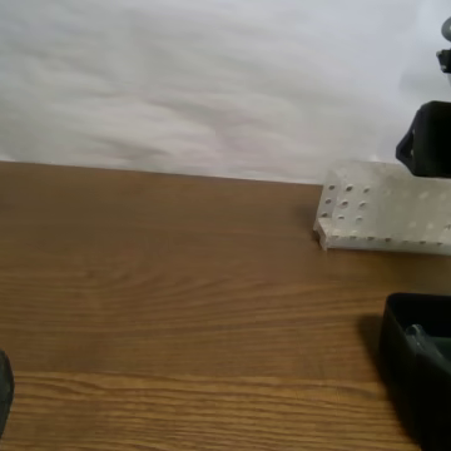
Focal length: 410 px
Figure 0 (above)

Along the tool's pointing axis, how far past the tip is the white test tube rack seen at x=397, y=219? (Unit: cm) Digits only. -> 35.9
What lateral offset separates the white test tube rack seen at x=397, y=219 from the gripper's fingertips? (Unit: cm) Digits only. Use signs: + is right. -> 21.0
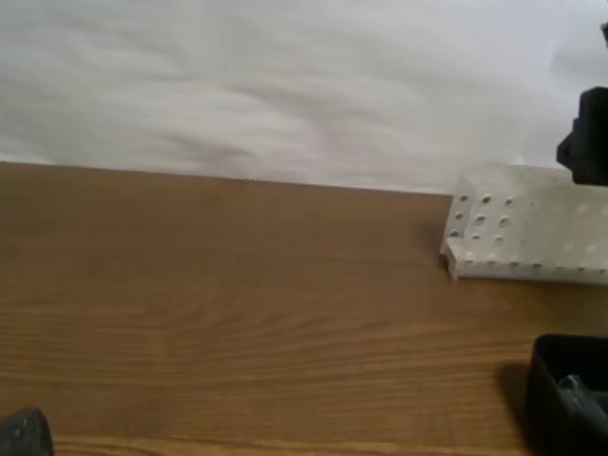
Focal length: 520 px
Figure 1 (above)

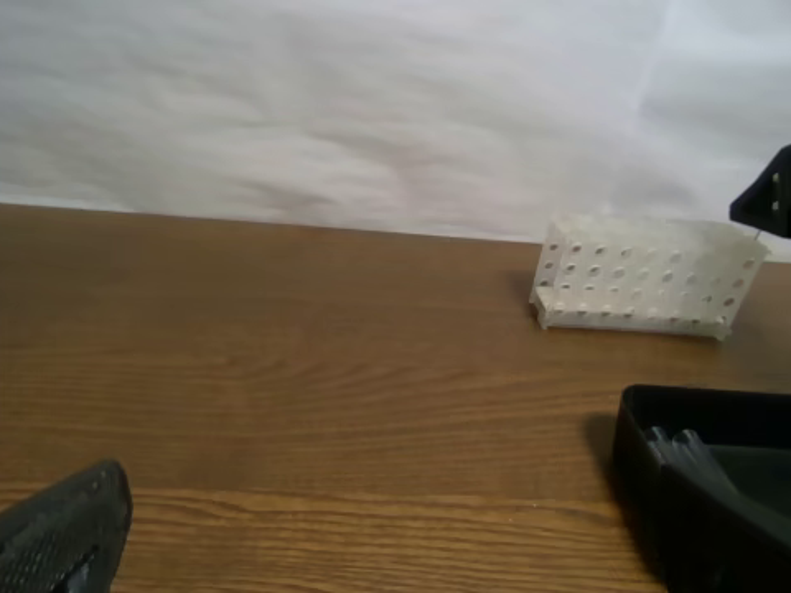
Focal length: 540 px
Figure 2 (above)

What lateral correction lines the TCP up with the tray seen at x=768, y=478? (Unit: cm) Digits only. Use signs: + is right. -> 24.0
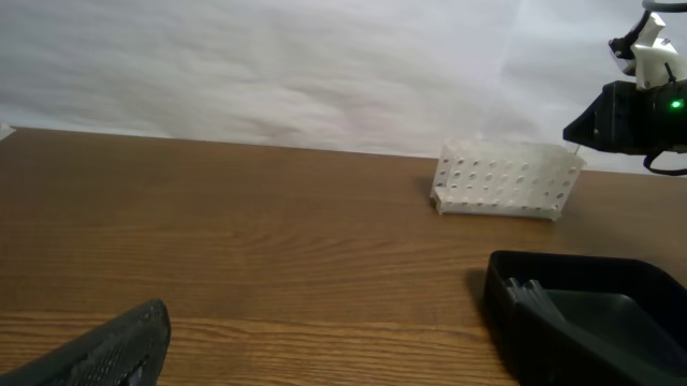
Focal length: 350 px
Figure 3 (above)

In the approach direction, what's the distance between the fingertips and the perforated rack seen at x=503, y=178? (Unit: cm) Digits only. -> 35.7
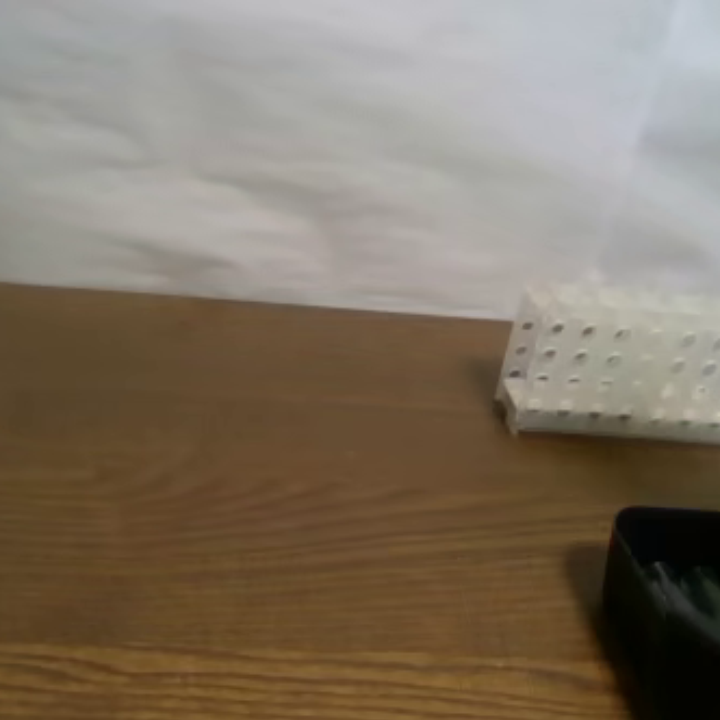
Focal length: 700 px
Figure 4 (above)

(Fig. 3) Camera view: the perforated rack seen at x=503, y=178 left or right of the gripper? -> right
